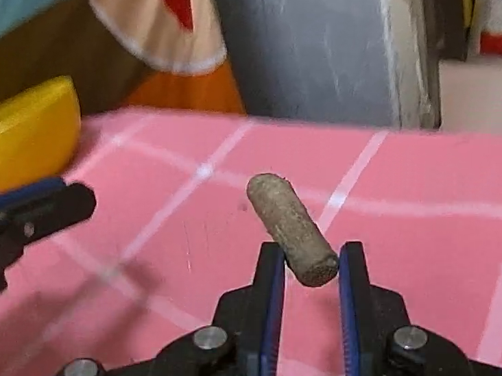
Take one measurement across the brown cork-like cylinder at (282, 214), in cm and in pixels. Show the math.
Actual size ~ 4.0 cm
Edges: (256, 175), (327, 283)
Size in the image = sqrt((327 - 256)**2 + (283 - 175)**2) = 129 px
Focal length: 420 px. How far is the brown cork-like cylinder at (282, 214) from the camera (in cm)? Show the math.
Distance = focal length * actual size / size in the image = 420 * 4.0 / 129 = 13.0 cm
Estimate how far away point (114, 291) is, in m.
0.212
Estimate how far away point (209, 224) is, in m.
0.246
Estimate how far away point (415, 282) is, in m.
0.174
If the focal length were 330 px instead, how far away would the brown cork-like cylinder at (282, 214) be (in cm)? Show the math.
Distance = focal length * actual size / size in the image = 330 * 4.0 / 129 = 10.2 cm
